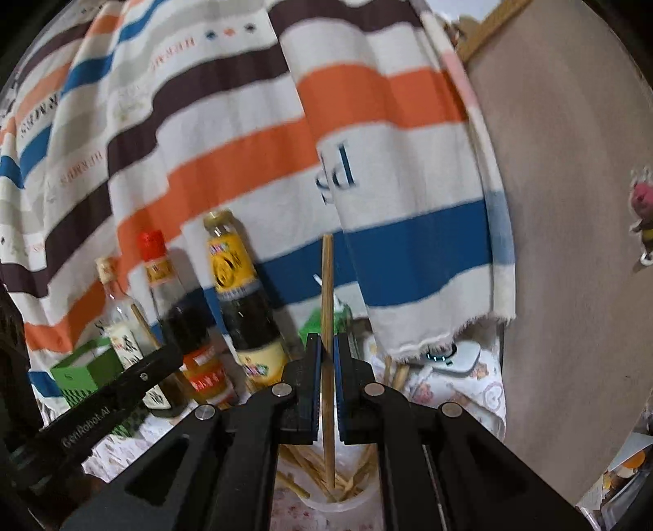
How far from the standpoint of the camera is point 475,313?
0.223m

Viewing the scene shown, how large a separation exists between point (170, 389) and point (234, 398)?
0.351ft

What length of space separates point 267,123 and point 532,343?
1.214 feet

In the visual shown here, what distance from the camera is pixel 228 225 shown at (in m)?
0.240

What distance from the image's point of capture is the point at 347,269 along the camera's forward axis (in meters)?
0.289

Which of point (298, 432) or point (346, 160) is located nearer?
point (298, 432)

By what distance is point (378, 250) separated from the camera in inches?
7.31

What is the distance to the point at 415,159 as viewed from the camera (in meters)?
0.192

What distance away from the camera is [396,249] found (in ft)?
0.598

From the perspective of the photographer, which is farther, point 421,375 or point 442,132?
point 421,375

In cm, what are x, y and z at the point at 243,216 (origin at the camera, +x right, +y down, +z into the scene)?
(-9.3, -6.5, 26.3)

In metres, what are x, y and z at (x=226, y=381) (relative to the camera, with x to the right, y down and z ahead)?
(-0.137, 0.144, 0.301)

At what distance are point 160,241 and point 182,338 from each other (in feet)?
0.399

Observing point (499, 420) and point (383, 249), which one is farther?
point (499, 420)

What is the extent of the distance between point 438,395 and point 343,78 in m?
0.333

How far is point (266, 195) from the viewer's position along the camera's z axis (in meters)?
0.262

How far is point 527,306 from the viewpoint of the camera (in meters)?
0.186

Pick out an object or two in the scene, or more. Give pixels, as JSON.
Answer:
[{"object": "cup", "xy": [339, 505]}]
